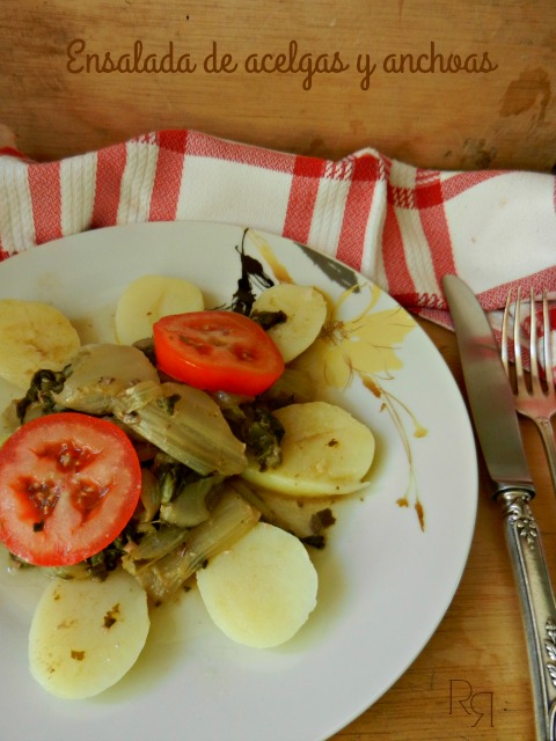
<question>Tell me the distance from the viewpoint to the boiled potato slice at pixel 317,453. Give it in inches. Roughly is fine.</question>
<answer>~17 inches</answer>
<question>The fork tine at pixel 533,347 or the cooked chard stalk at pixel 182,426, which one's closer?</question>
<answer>the cooked chard stalk</answer>
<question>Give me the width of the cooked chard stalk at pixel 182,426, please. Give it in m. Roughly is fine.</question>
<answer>~0.03 metres</answer>
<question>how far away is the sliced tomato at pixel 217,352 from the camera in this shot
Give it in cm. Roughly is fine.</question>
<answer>~43 centimetres</answer>
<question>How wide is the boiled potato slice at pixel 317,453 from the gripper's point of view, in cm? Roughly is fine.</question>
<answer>~4 centimetres</answer>
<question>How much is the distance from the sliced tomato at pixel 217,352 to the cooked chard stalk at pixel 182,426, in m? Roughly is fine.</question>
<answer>~0.04 metres</answer>
